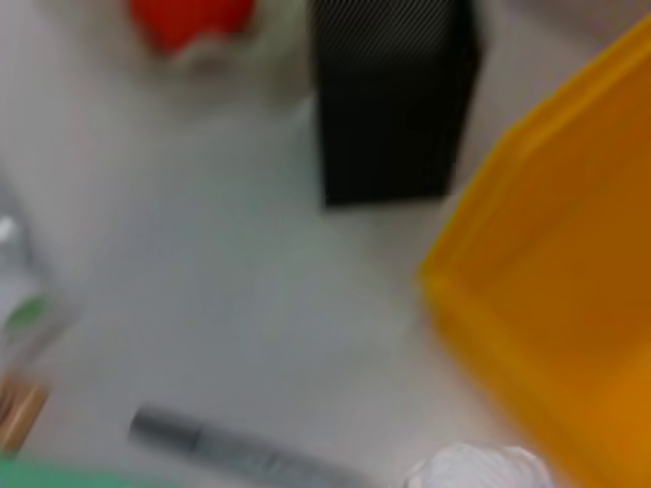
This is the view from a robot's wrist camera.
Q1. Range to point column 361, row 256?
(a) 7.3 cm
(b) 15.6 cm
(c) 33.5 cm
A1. (c)

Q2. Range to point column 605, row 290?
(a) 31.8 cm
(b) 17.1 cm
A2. (a)

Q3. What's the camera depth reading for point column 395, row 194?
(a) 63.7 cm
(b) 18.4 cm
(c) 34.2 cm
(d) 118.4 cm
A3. (c)

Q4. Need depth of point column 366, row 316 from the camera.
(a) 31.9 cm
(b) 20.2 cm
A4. (a)

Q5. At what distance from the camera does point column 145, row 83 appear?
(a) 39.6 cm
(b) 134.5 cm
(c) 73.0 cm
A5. (a)

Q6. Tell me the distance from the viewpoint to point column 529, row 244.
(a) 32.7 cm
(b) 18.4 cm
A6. (a)

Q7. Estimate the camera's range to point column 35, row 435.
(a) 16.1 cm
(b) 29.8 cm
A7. (b)

